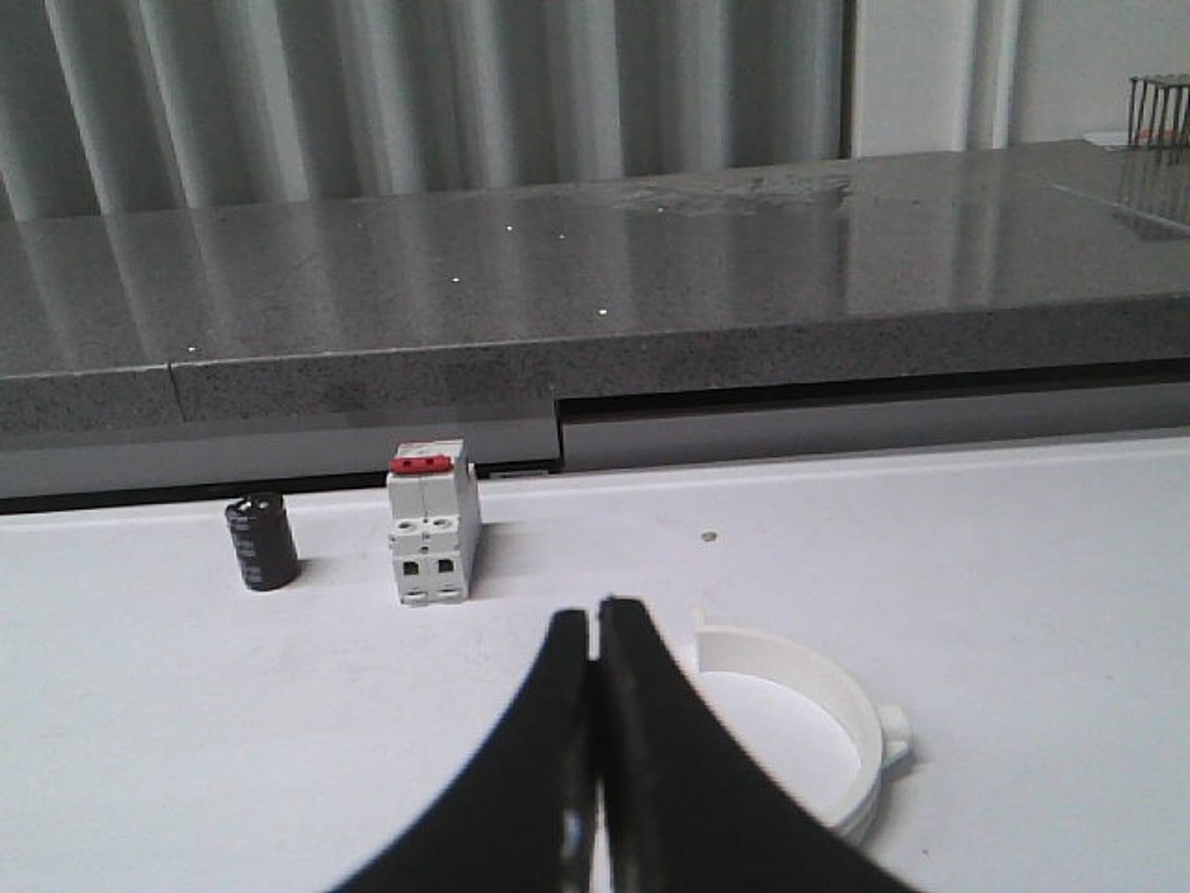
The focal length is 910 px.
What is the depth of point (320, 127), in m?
1.049
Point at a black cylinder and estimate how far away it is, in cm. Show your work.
Pixel: (261, 544)
Endpoints: (250, 493), (276, 588)
Span in pixels = sqrt((276 - 250)**2 + (588 - 493)**2) = 98 px
Actual span ~ 5.4 cm
Distance = focal length * actual span / span in pixels = 910 * 5.4 / 98 = 50.1 cm
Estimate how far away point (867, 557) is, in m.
0.484
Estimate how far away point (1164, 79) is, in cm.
100.4
